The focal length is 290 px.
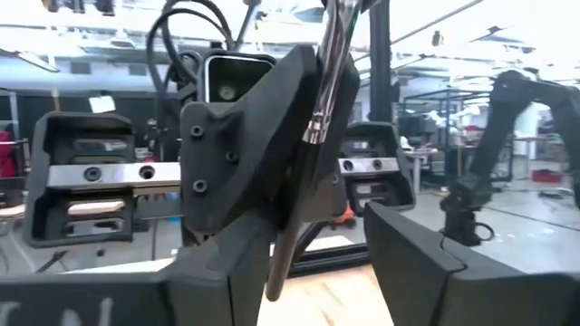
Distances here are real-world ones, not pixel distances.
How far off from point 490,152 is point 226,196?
2.352 feet

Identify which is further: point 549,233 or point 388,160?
point 549,233

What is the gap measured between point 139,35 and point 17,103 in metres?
1.75

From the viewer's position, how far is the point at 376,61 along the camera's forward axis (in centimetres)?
59.5

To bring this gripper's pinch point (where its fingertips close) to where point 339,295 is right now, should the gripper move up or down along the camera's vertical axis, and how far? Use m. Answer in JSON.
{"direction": "down", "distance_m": 0.209}

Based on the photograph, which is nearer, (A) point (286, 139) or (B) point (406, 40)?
(A) point (286, 139)

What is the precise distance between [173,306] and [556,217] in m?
4.86

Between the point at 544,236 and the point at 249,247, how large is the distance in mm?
3986

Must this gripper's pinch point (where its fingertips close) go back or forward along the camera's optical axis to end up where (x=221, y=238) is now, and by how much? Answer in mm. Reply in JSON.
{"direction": "back", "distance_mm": 34}

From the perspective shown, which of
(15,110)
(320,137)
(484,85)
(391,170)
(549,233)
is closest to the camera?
(320,137)

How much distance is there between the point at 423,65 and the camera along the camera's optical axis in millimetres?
4768

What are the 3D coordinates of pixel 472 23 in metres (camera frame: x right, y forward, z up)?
(2.566, 4.140, 2.019)

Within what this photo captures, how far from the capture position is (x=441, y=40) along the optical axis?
442.0 cm

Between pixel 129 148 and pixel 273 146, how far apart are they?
87 mm

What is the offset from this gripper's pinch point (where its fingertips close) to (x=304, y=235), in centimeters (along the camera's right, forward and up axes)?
(1.4, 46.6, -11.9)

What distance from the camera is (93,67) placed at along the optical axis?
411.1cm

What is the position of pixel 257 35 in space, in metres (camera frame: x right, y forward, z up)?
(-0.496, 4.192, 1.861)

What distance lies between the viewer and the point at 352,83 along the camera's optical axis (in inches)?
3.34

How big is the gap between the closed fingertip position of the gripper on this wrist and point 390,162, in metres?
0.09

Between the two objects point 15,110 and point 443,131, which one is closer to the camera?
point 15,110

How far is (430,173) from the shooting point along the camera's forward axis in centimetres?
472.2

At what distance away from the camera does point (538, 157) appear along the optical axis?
4362 mm

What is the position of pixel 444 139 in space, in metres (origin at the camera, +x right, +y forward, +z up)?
(2.426, 4.663, 0.411)

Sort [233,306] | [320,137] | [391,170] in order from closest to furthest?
[233,306] < [320,137] < [391,170]

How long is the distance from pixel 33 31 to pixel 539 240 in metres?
6.43

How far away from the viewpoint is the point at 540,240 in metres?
2.92

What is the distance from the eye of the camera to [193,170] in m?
0.12
